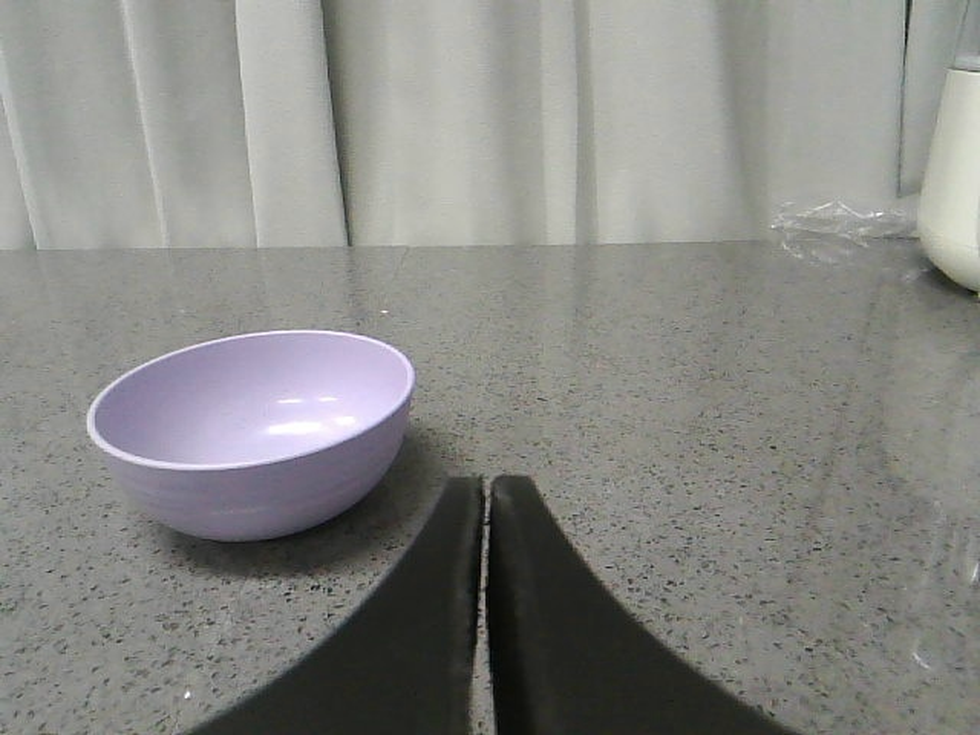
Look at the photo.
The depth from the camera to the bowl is 37 cm.
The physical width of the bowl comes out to 11 cm.
